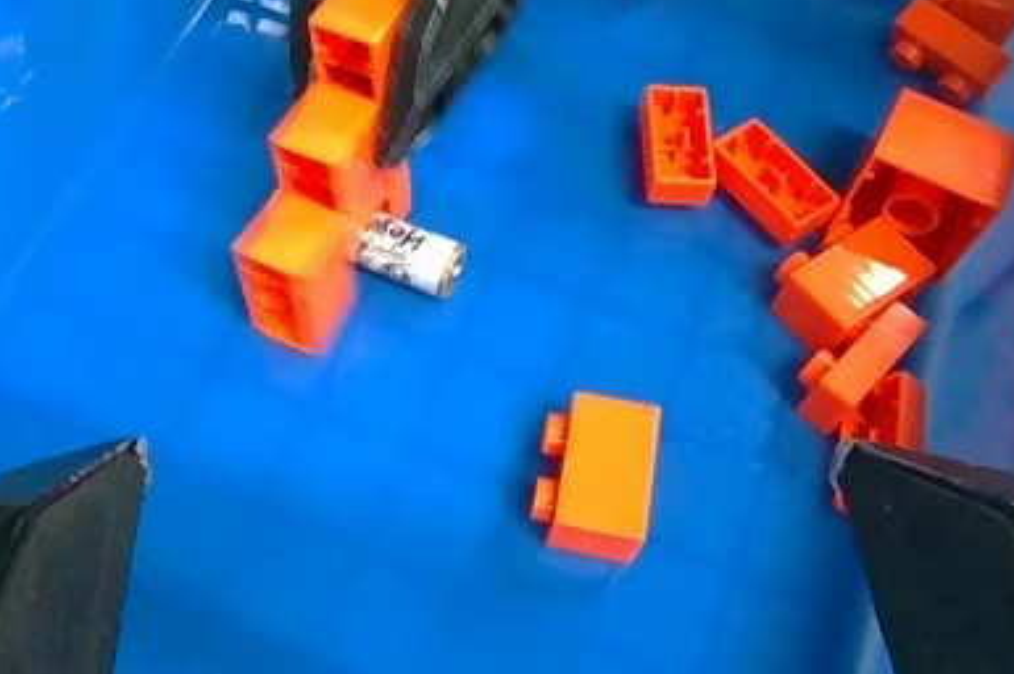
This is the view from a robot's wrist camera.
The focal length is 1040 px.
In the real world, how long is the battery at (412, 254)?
2.4cm.

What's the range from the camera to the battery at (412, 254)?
23.1cm.

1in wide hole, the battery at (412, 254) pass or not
Yes.

